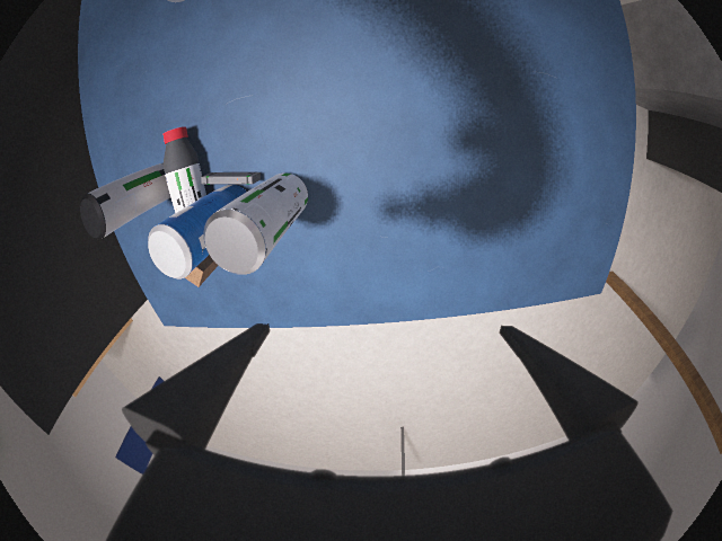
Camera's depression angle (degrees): 58 deg
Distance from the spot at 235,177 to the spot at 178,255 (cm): 12 cm
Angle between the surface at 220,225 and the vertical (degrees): 90 deg
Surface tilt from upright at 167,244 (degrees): 90 deg
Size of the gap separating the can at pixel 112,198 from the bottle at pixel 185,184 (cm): 1 cm
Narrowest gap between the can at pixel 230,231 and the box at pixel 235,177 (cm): 1 cm
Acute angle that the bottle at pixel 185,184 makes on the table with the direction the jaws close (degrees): 86 deg
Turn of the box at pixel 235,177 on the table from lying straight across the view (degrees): 6 deg
